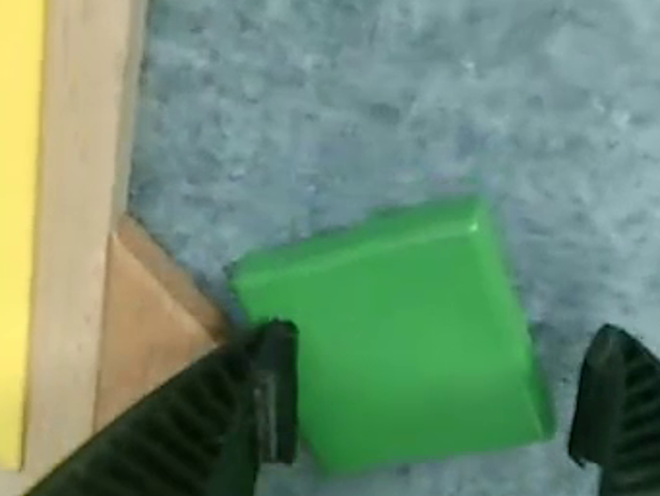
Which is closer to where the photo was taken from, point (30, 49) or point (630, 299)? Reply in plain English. In this photo, of point (30, 49) and point (630, 299), the one closer to the camera is point (30, 49).
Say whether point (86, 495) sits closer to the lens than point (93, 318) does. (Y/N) Y
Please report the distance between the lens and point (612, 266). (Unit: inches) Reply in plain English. Measured from the camera, point (612, 266) is 4.8 inches away.
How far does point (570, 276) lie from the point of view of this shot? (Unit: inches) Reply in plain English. The distance between the camera and point (570, 276) comes out to 4.8 inches.
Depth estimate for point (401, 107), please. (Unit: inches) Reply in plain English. The distance from the camera to point (401, 107) is 4.4 inches.
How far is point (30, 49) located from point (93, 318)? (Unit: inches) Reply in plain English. distance from point (30, 49) to point (93, 318) is roughly 1.5 inches
